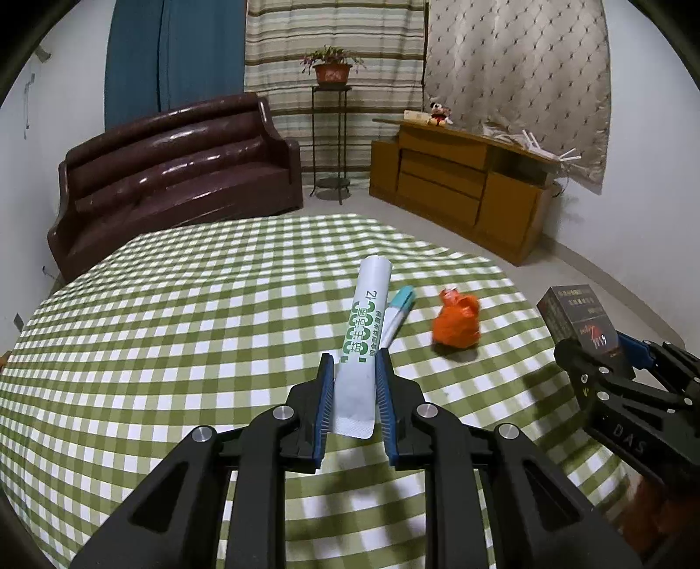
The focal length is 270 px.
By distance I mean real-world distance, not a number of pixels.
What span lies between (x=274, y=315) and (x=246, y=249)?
0.17 m

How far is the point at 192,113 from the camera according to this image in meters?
1.40

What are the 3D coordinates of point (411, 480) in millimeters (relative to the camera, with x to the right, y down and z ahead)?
(35, 114, 134)

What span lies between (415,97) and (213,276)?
7.705 ft

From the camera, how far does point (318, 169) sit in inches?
79.75

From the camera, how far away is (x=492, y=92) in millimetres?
1293

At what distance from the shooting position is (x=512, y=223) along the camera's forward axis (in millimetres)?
1275

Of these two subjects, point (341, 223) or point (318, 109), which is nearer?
point (341, 223)

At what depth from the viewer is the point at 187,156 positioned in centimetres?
152.2

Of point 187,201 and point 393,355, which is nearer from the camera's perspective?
point 393,355

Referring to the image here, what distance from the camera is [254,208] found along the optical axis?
1.64 metres

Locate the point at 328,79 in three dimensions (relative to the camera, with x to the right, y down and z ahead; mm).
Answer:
(-177, -1487, 1400)

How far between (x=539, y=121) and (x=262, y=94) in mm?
2128

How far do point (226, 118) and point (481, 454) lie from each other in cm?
236.3

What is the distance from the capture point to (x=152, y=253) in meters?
0.37

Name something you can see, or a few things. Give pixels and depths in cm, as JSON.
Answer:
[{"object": "plant stand", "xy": [333, 131], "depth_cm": 184.5}, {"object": "checked tablecloth", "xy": [175, 328], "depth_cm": 22.5}, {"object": "orange crumpled wrapper", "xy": [455, 326], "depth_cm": 19.6}, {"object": "wooden cabinet", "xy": [464, 188], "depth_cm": 142.7}, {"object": "teal-capped white stick", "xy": [396, 317], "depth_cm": 22.7}, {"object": "box", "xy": [578, 320], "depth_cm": 12.5}]

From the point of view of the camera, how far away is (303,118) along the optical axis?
6.077ft

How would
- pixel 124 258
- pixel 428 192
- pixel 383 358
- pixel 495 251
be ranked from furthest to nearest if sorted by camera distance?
pixel 428 192
pixel 495 251
pixel 124 258
pixel 383 358
